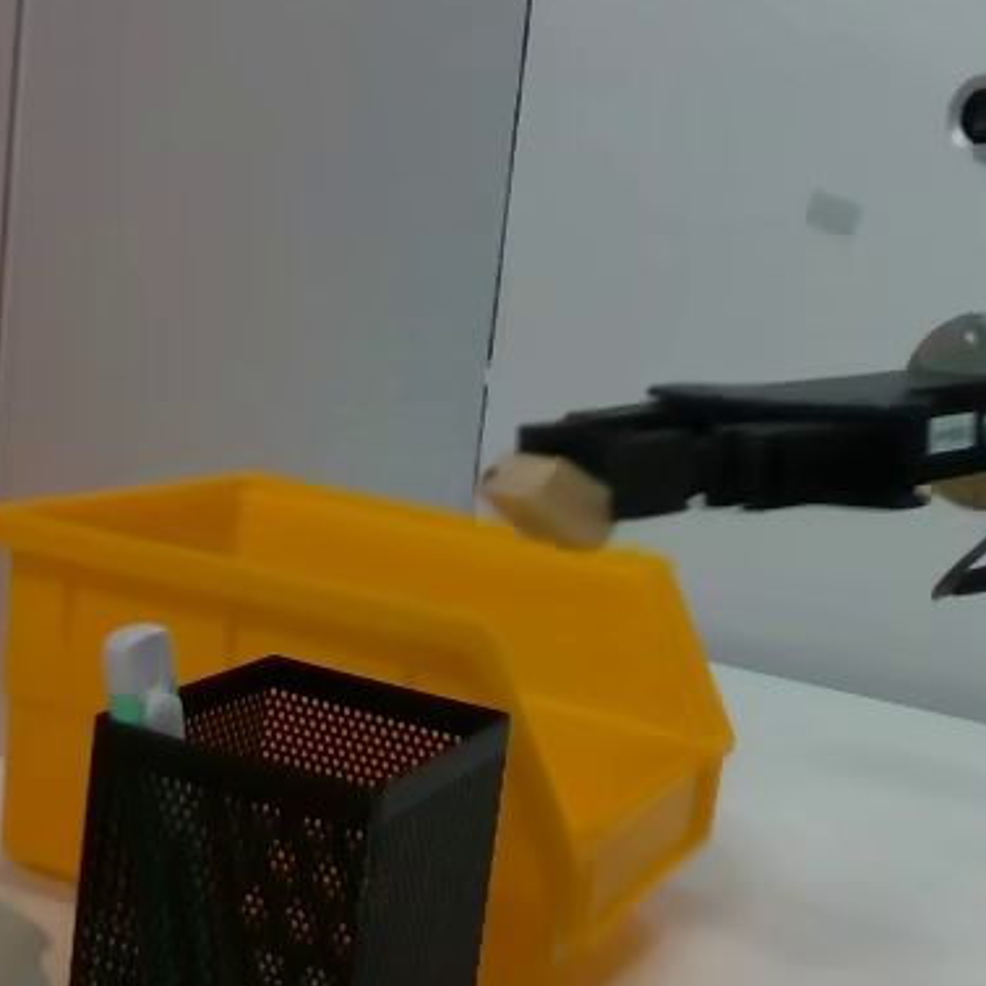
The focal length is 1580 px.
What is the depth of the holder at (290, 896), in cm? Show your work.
Real size ≈ 9.6 cm
Edges: (82, 842), (489, 891)
Apparent size = √((489 - 82)² + (891 - 842)²) = 410 px
Distance = focal length × real size / apparent size = 1580 × 9.6 / 410 = 37.0 cm
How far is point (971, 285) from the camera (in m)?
0.868
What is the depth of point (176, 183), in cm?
66.9
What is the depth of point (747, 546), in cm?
92.0
